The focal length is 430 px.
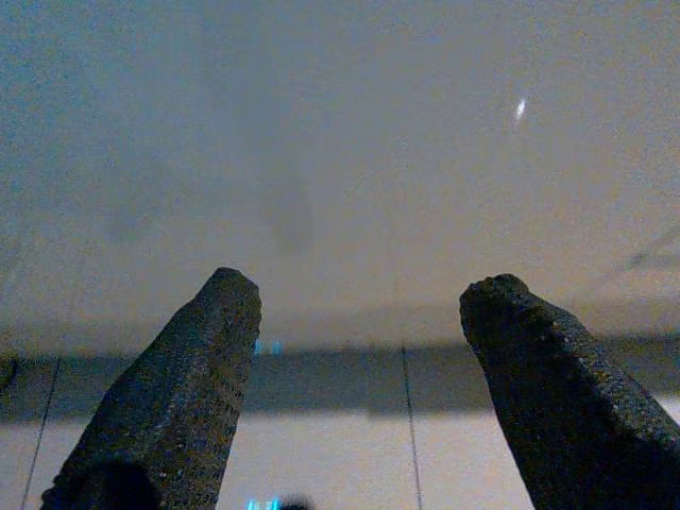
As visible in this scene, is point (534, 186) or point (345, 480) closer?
point (534, 186)

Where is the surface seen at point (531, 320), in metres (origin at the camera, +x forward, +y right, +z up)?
(0.076, 0.035, -0.013)

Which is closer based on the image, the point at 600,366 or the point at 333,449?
the point at 600,366

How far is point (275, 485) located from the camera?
612mm

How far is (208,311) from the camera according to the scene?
7.7cm

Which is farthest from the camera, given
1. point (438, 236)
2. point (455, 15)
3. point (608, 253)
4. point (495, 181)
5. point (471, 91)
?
point (608, 253)

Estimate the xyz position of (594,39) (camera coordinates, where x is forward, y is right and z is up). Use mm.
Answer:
(184, 113, 93)

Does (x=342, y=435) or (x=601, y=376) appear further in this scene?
(x=342, y=435)

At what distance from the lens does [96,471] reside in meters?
0.054

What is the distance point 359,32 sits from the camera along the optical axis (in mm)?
175

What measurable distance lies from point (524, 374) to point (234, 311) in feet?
0.182

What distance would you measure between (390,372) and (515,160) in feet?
1.630

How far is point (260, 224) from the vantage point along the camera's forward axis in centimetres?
31.3

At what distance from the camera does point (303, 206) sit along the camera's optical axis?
0.292 meters

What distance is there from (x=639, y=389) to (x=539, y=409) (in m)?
0.016

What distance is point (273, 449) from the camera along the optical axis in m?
0.633

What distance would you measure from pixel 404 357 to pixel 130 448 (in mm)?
673

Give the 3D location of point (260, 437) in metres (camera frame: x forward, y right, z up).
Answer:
(0.640, -0.118, -0.284)

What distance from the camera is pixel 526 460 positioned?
7.7 centimetres

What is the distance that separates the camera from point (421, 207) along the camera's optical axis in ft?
0.987

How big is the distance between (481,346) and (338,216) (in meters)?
0.219

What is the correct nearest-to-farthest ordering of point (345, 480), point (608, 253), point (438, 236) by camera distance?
point (438, 236) < point (608, 253) < point (345, 480)

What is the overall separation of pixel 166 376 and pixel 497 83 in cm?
20.0
